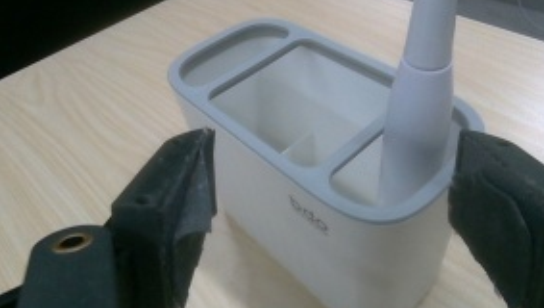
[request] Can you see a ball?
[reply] Nope
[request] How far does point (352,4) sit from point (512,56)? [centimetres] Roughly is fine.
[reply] Roughly 18 centimetres in a straight line.
